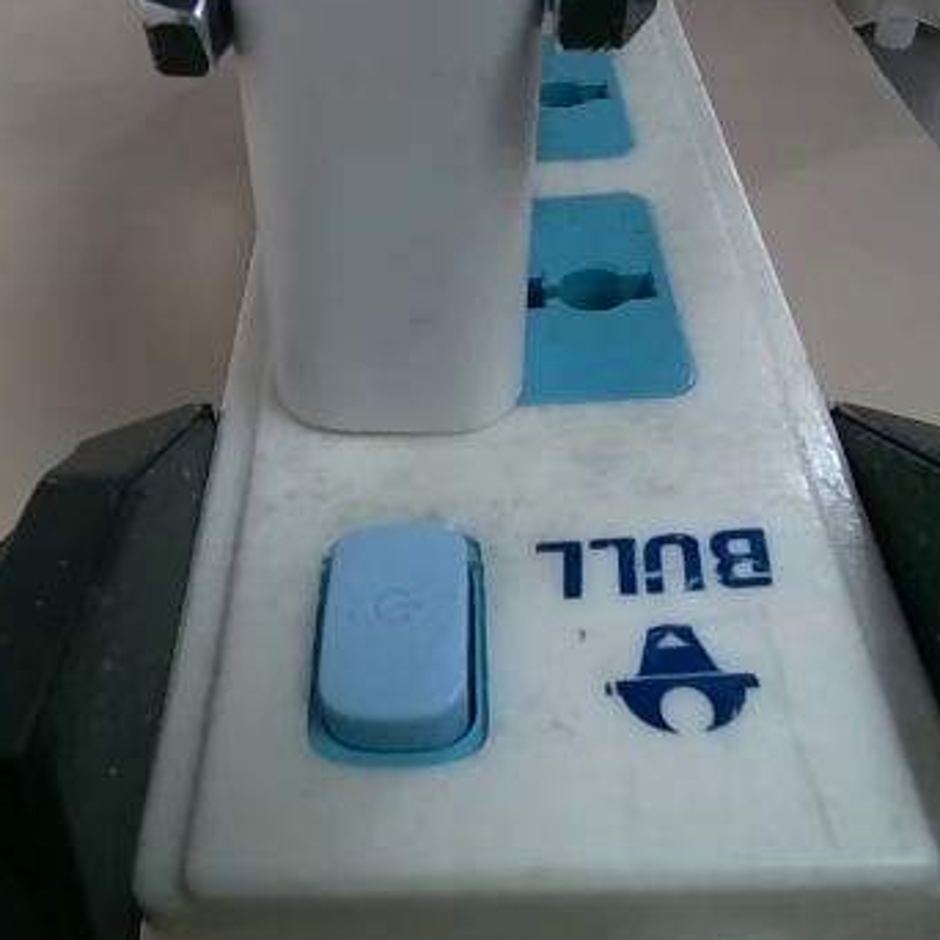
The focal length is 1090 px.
(1) Is the arm less likely to bump nearby things while moving the white charger than while moving the blue switch?
a. no
b. yes
Solution: a
(2) Would recording the width of the blue switch in place of the width of the white charger underestimate or overestimate the true width of the white charger?
a. overestimate
b. underestimate
Solution: b
(3) To pan the camera from the white charger toward the power strip, which way should it turn, left or right?
a. left
b. right
Solution: b
(4) Which way should the camera pan to bring the power strip to the middle of the frame: left or right?
a. left
b. right
Solution: b
